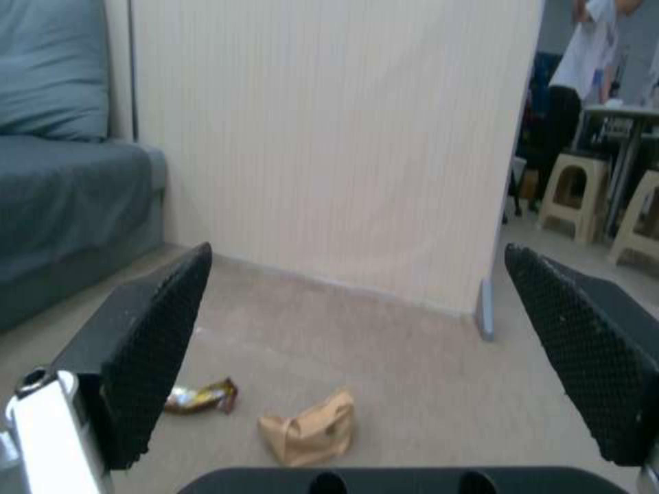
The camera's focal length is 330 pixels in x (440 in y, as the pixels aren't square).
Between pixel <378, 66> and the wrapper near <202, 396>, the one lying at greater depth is pixel <378, 66>.
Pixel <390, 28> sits 102.7 centimetres from the camera.
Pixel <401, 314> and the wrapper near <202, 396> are 68.0 centimetres apart.
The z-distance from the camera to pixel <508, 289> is 144.4 centimetres.
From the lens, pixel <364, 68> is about 107.0 centimetres away.
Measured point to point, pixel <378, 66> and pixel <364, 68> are 4.4 centimetres apart.
